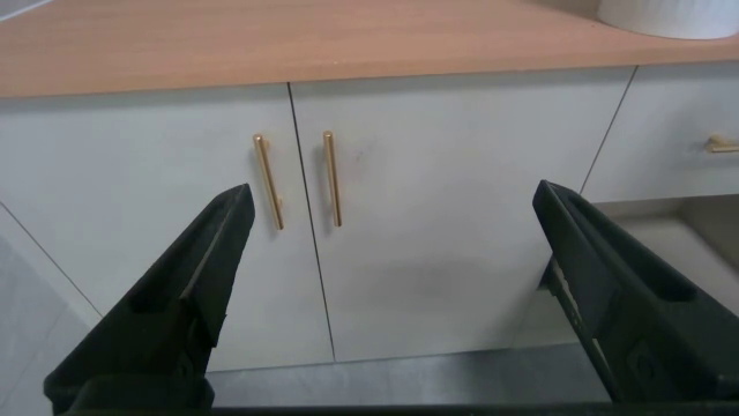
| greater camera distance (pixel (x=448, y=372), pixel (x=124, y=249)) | Pixel (x=448, y=372). |
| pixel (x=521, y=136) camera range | 423 millimetres. |
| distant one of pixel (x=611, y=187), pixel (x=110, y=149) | Pixel (x=611, y=187). |
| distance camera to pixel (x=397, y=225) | 491 millimetres. |
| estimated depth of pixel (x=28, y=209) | 414 millimetres. |
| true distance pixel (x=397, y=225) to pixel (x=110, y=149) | 331 millimetres. |
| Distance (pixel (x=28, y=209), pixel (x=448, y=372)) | 809 millimetres. |
